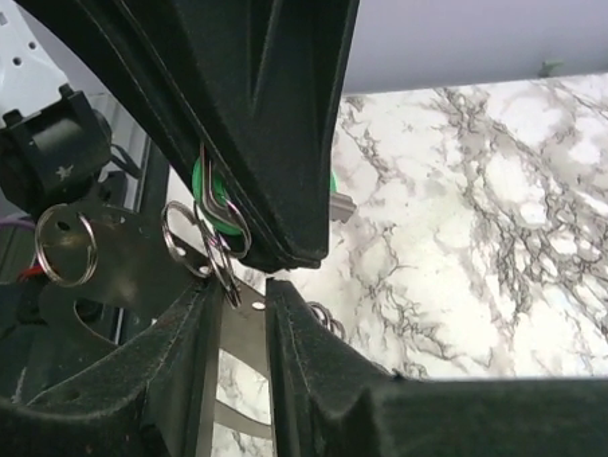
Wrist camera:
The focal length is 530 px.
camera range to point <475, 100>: 66.7 centimeters
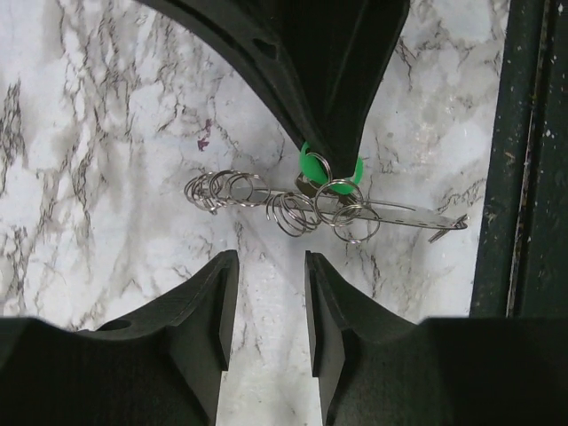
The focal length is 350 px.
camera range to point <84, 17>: 28.3 centimeters
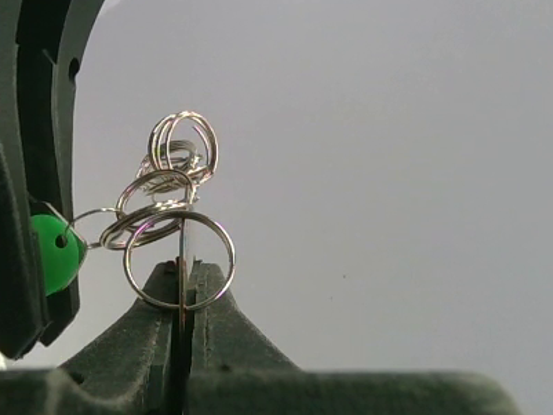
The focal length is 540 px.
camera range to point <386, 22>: 74.0 centimeters
